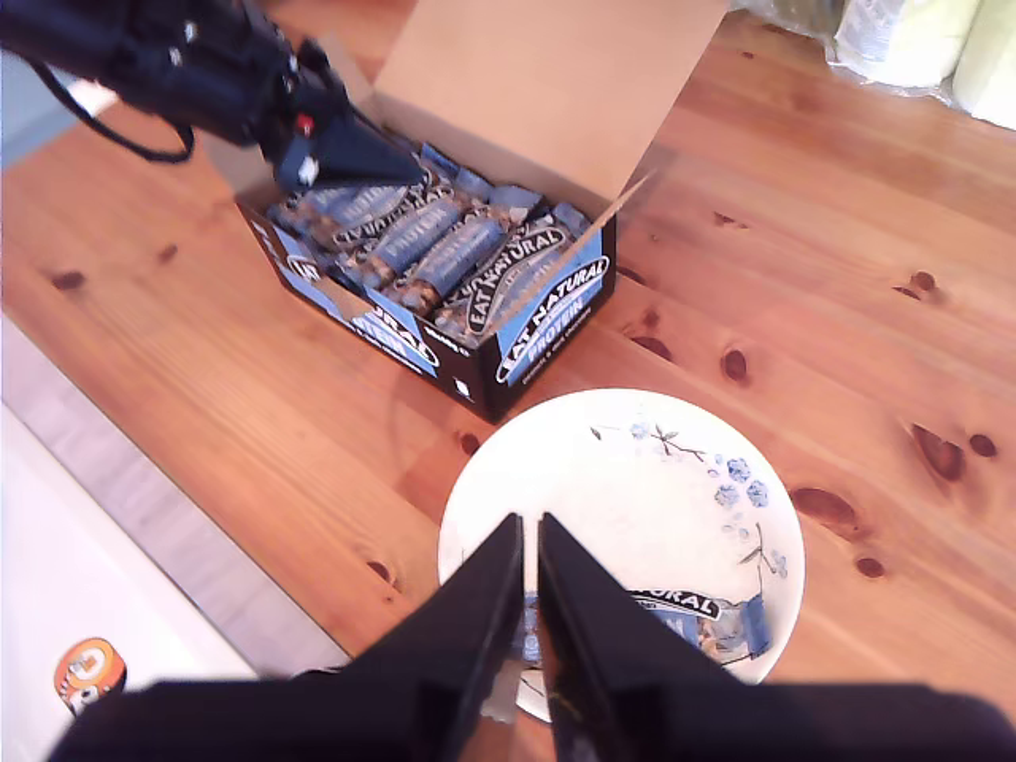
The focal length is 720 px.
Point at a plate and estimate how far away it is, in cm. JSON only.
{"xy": [604, 478], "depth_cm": 44.3}
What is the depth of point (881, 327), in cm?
49.2
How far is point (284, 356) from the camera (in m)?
0.537
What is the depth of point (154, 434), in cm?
51.1
